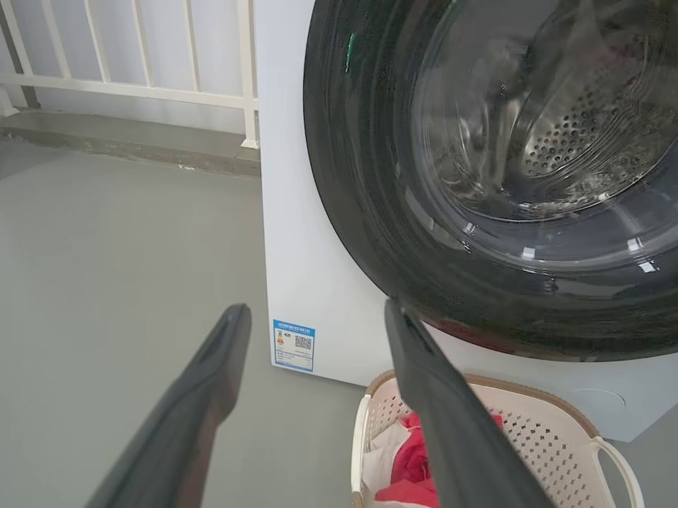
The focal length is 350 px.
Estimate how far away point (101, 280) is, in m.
0.731
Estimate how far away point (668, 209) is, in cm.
31.7
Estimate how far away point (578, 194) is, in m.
0.348
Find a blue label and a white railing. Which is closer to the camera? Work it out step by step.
Blue label: pixel (294, 343), depth ≈ 52.2 cm
White railing: pixel (129, 89), depth ≈ 106.3 cm
Compare the depths: 52.2 < 106.3
Closer: blue label
